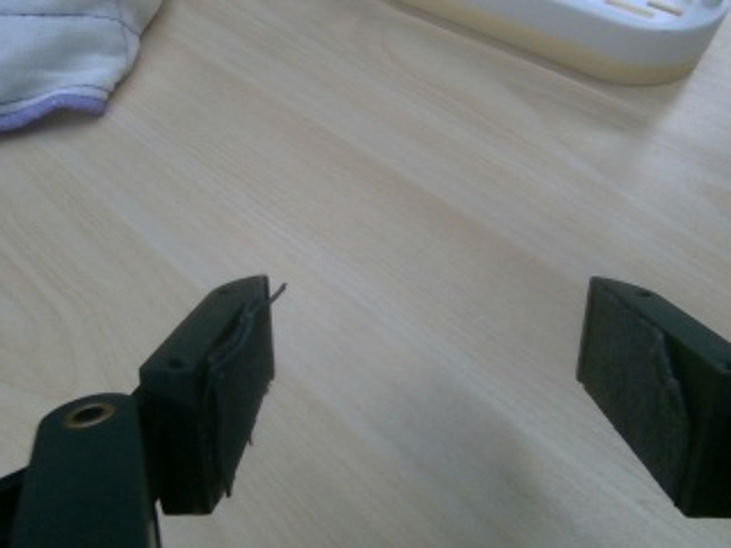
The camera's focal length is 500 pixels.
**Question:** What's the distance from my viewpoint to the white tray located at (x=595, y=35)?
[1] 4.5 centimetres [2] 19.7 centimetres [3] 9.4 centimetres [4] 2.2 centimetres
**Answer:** 2

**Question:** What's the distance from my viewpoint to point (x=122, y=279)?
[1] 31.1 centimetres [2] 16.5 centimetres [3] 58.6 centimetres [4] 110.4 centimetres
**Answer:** 2

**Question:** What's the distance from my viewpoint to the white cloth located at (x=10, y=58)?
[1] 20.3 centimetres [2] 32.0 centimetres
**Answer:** 1

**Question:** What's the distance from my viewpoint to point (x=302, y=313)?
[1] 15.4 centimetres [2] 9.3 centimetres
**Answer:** 1

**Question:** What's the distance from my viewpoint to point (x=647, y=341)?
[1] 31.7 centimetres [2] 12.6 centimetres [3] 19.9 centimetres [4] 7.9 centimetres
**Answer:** 4

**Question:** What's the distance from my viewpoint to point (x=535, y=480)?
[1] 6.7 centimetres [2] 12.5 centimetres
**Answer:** 2

